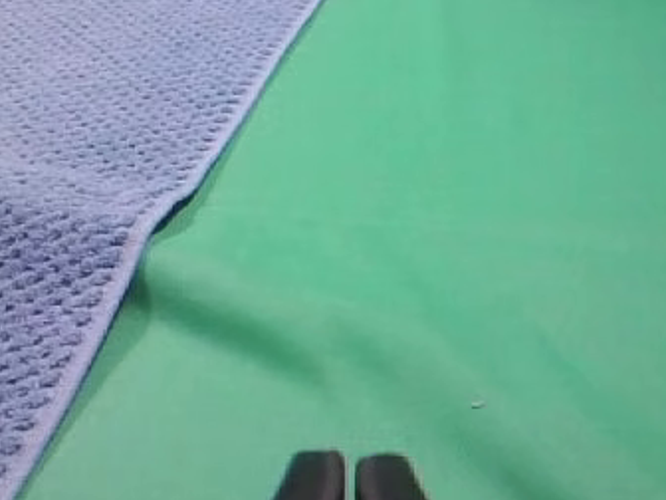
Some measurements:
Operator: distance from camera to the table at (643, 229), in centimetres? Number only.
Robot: 45.2
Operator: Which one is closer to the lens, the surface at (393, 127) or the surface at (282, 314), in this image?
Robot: surface at (282, 314)
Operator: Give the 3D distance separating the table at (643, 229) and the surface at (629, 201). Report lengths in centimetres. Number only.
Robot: 2.0
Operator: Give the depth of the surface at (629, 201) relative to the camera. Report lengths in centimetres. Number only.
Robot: 46.9
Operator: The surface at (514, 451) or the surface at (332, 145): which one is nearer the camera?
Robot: surface at (514, 451)
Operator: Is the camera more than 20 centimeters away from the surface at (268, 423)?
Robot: Yes.
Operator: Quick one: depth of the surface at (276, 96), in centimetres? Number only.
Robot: 52.3
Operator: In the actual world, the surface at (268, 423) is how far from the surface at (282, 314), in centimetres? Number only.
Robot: 5.2
